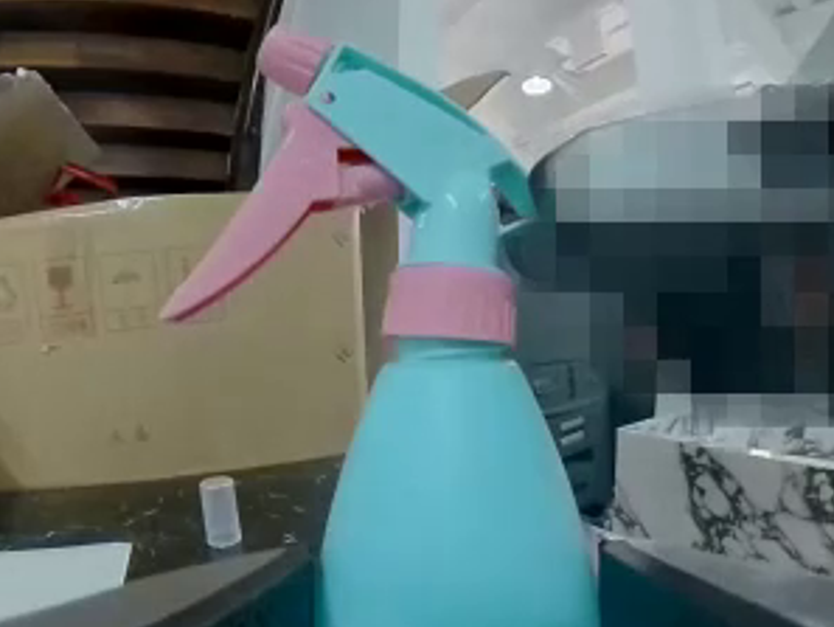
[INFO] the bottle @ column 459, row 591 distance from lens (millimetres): 69
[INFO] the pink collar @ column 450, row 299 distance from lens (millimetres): 80
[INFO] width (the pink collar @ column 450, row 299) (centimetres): 1.4
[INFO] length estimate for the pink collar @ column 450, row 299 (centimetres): 2.6
